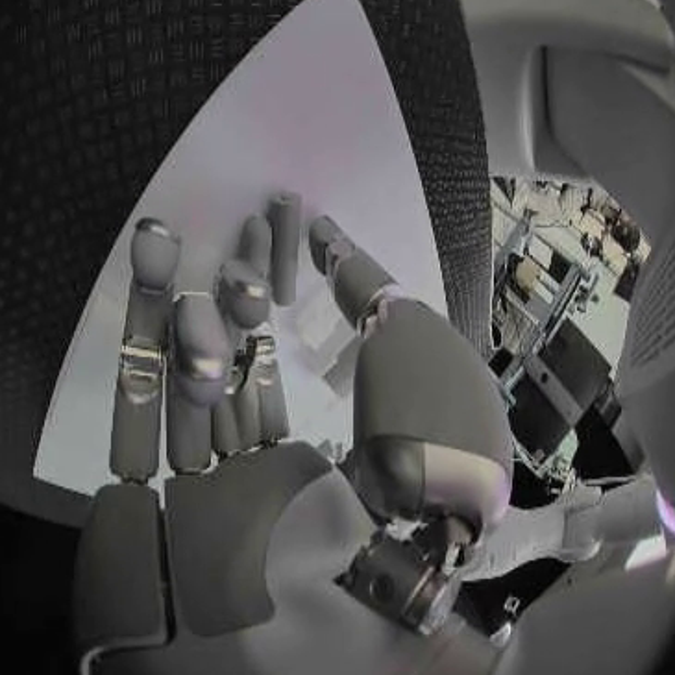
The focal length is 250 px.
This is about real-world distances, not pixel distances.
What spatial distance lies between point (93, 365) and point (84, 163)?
93 millimetres

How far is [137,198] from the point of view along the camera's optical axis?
7.8cm

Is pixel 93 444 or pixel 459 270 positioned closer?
pixel 93 444

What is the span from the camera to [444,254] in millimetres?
225

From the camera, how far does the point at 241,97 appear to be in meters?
0.077

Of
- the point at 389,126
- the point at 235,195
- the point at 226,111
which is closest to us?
the point at 226,111

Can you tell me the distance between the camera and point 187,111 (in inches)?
2.80

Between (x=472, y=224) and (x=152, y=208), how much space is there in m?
0.270

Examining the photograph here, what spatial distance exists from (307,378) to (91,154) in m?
0.196

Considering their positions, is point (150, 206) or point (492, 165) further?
point (492, 165)

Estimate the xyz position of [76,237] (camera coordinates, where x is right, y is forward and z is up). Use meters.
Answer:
(-0.119, 0.068, 0.034)

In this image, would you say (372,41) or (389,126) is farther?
(389,126)

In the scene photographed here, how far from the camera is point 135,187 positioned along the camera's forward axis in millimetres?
75

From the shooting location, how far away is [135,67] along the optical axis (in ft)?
0.162

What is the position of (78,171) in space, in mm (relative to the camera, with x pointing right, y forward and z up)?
(-107, 55, 54)

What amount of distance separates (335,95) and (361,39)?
2.9 cm

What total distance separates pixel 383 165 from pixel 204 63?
107 mm

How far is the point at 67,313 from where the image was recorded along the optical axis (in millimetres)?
80

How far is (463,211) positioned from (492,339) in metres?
0.431

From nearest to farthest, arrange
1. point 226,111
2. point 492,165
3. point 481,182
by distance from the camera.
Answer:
point 226,111, point 481,182, point 492,165

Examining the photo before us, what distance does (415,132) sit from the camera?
0.436 feet

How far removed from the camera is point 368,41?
0.290ft

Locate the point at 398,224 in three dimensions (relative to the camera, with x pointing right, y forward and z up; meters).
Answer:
(0.045, 0.167, 0.063)
